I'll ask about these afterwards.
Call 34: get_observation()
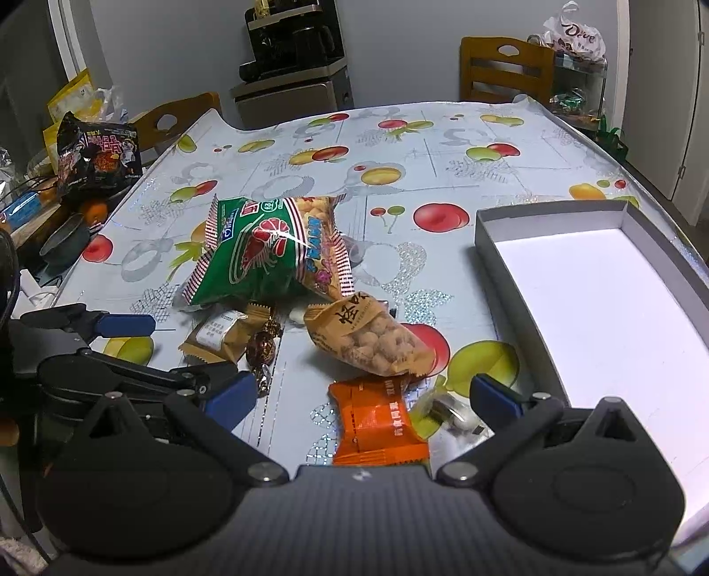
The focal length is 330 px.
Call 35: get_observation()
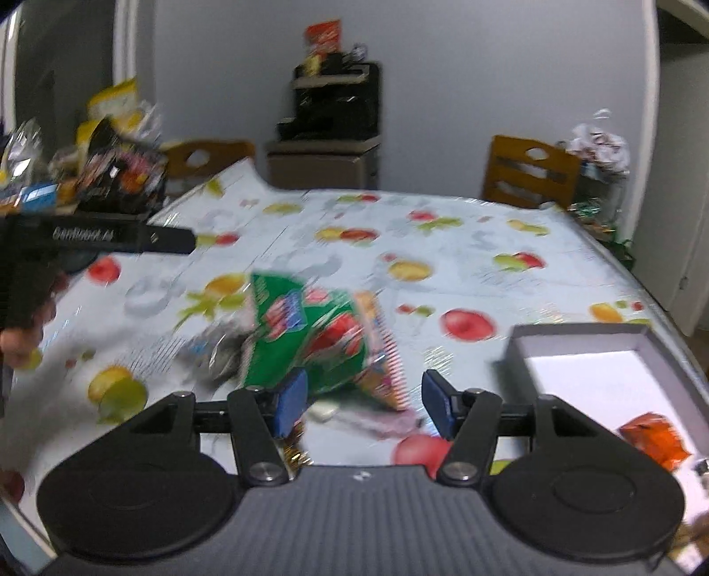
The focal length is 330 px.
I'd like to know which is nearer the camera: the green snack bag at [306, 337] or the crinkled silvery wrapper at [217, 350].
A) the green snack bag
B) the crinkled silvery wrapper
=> A)
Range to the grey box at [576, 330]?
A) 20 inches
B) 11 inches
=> B)
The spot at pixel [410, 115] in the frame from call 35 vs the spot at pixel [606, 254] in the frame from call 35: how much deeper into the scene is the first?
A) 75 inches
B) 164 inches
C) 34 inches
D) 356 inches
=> C)
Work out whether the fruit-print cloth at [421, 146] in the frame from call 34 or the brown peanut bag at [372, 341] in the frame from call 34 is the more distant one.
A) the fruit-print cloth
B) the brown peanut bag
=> A)
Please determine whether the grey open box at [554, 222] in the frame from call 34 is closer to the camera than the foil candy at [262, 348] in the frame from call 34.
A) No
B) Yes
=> A)
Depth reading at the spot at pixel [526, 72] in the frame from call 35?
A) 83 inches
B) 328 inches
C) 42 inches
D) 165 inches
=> C)
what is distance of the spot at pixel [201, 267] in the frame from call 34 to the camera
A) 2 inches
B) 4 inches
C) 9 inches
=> C)
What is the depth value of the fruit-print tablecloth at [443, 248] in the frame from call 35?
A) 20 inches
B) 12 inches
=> A)
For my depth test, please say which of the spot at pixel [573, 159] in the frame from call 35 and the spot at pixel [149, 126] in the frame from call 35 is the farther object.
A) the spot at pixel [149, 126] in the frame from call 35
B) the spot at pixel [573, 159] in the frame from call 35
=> B)
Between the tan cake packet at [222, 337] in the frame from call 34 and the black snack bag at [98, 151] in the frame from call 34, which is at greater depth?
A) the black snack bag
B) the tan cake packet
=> A)
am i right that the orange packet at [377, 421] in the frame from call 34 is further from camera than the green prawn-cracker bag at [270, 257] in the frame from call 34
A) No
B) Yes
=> A)
